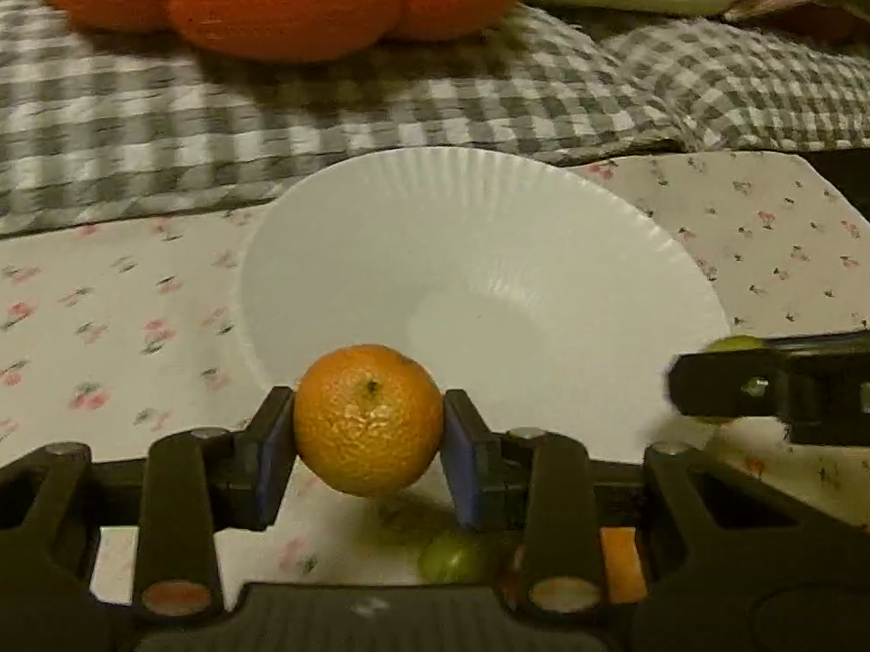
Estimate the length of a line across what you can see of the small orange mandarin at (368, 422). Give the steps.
Real span ≈ 3.4 cm
Edges: (368, 344), (368, 499)
Span in the image = 499 - 344 = 155 px
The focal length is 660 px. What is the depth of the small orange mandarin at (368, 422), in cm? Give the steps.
Depth = focal length · real span / span in the image = 660 · 3.4 / 155 = 14.5 cm
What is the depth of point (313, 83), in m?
0.378
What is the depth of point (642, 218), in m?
0.314
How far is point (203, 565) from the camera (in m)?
0.067
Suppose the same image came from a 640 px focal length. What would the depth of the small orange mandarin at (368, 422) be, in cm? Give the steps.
Depth = focal length · real span / span in the image = 640 · 3.4 / 155 = 14.0 cm
